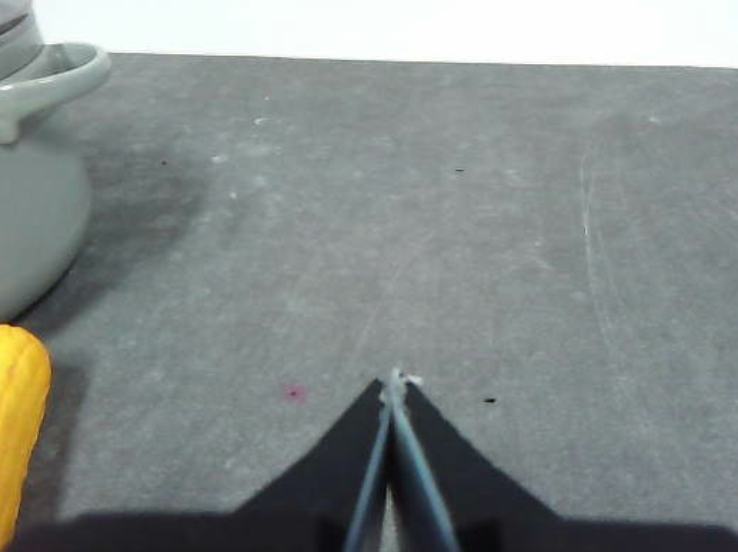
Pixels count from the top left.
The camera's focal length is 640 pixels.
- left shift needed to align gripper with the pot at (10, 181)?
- yes
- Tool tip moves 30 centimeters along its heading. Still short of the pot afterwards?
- no
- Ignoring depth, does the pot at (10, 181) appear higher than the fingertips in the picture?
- yes
